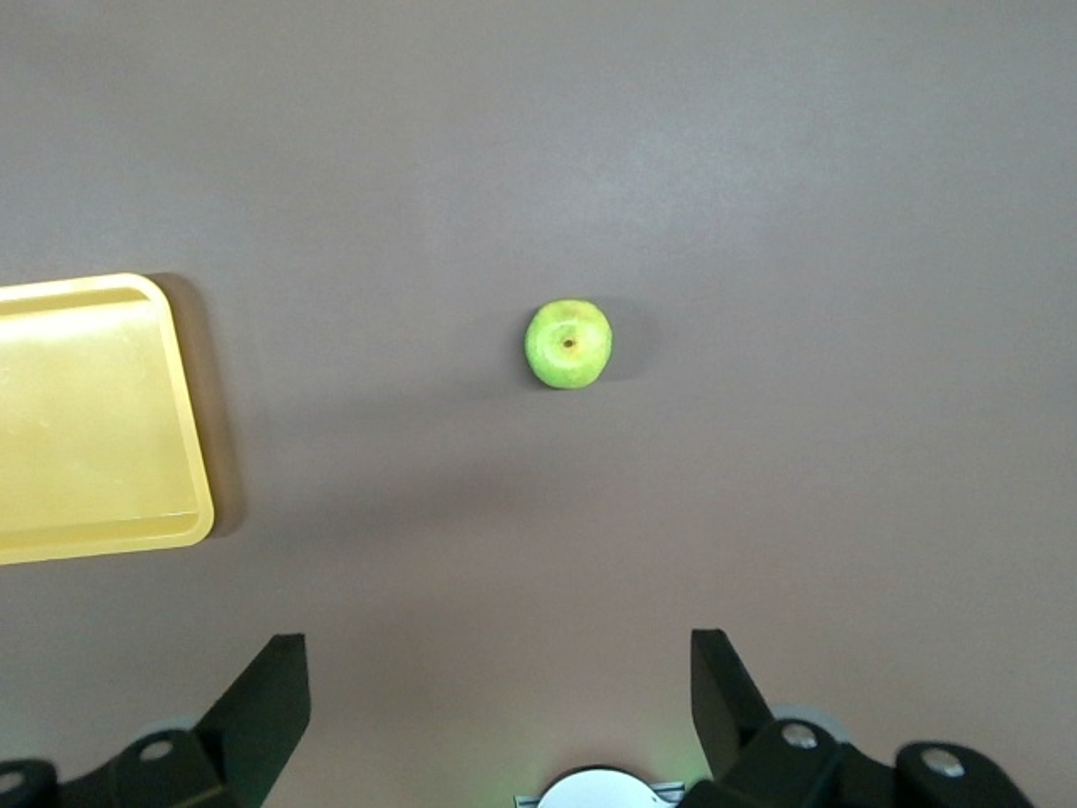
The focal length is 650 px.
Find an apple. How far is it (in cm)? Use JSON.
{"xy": [567, 344], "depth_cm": 54.8}
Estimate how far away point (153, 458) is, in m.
0.64
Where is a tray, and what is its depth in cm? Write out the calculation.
Position in the image: (95, 413)
Edges: (82, 277), (108, 552)
Size in the image = √((108 − 82)² + (552 − 277)²) = 276 px
Actual size ≈ 26.2 cm
Depth = focal length × actual size ÷ size in the image = 650 × 26.2 ÷ 276 = 61.7 cm
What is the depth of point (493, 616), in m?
0.67
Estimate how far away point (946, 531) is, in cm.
63.8
